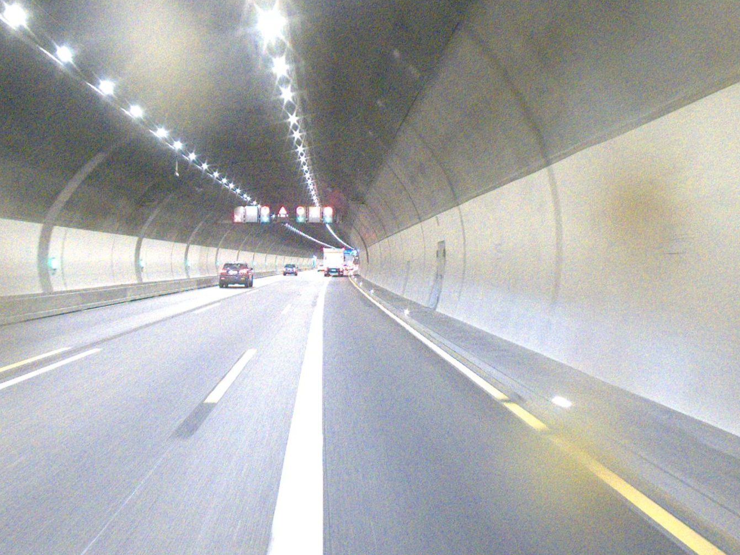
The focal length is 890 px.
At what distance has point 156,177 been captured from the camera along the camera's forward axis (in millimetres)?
52364

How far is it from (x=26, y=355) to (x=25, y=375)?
288cm

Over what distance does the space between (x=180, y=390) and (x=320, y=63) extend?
17010mm

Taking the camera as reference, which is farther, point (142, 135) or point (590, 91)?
point (142, 135)

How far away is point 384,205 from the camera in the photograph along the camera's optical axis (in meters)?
46.2

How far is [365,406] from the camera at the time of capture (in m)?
9.68

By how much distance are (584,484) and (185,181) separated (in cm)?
5555

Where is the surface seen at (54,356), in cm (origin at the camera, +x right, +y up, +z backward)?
(-517, -124, -1448)

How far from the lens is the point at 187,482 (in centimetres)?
640

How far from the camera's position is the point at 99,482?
634cm

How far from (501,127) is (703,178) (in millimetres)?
7937

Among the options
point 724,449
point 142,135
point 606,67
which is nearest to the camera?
point 724,449

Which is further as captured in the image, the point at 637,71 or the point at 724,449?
the point at 637,71

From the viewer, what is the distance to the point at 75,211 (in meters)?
43.3

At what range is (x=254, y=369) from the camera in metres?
12.9

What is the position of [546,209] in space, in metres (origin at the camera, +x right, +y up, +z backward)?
(3.08, 1.14, -15.63)

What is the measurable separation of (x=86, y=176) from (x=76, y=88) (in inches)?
448

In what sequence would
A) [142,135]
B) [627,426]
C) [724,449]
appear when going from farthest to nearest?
[142,135]
[627,426]
[724,449]

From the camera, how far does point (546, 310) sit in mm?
15338

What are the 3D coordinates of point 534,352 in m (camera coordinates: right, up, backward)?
(2.66, -1.15, -14.50)

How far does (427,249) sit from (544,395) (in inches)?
937

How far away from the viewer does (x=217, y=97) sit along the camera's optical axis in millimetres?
37284

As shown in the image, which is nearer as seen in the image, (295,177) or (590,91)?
(590,91)
